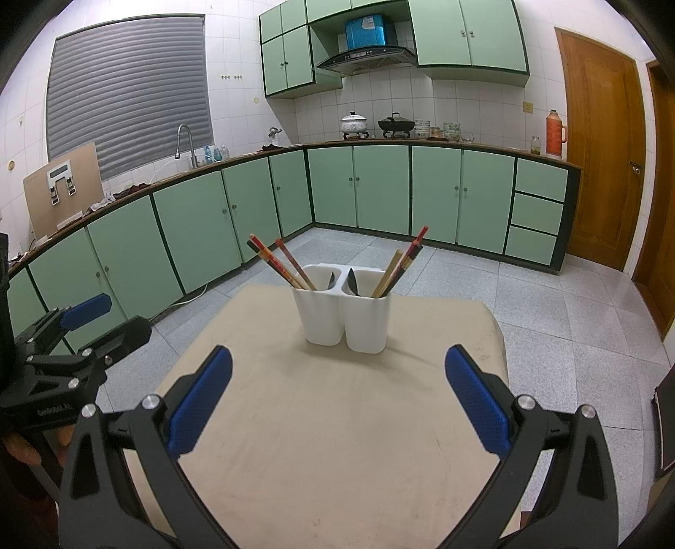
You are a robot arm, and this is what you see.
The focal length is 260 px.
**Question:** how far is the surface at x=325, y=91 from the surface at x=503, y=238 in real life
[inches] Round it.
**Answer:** 85 in

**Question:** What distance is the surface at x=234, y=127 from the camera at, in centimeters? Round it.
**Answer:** 191 cm

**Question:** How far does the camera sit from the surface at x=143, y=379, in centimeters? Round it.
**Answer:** 93 cm

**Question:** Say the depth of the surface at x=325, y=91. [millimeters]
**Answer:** 2148 mm

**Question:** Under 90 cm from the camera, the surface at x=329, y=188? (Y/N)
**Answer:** N

